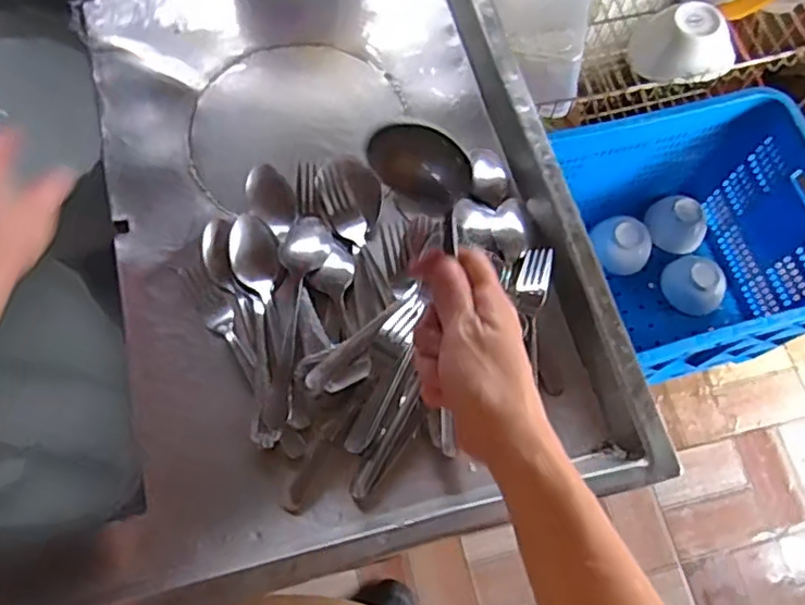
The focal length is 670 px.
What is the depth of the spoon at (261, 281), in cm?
53.1
